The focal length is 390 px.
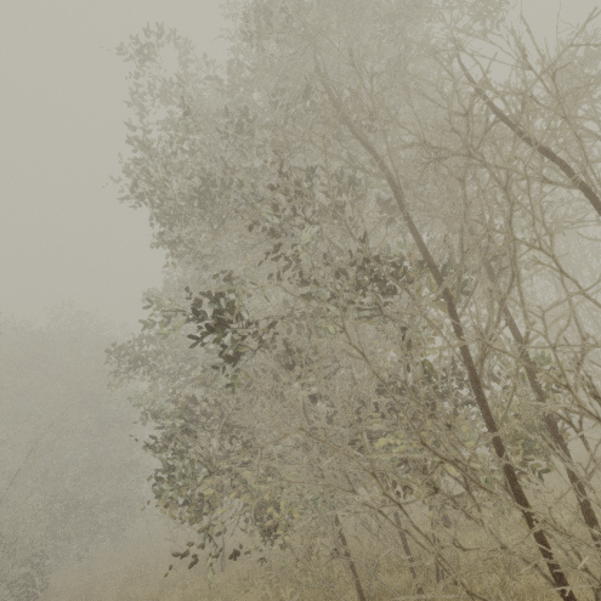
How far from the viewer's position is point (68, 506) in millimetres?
19323

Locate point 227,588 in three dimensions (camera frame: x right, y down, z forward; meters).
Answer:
(-2.05, 7.97, 10.57)

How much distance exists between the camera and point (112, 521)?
76.5ft

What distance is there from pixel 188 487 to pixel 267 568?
161 inches

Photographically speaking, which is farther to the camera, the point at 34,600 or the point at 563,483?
the point at 34,600

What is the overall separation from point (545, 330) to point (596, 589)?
2592 millimetres

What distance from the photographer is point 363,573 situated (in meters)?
8.45

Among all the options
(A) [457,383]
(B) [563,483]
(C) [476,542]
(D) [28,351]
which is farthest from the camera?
(D) [28,351]

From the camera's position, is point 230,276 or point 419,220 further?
point 419,220

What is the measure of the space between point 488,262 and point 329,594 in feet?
25.5

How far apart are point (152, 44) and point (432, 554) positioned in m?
11.4

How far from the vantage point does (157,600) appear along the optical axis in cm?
1166

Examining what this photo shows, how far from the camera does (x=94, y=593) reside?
47.5 ft

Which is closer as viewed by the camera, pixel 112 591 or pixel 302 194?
pixel 302 194

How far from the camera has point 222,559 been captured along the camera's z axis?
42.7 ft

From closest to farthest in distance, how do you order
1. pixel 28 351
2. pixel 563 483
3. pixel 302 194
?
pixel 302 194, pixel 563 483, pixel 28 351

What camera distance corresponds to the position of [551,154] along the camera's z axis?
4096mm

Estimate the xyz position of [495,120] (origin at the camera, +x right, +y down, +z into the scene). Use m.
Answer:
(2.34, -2.17, 4.85)

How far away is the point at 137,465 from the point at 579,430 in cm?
2605

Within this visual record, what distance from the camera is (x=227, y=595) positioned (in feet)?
33.6

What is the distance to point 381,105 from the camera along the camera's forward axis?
5119 mm

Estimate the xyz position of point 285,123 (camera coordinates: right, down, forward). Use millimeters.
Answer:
(-310, -3461, 7625)

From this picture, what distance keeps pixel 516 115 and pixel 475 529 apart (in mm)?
9614
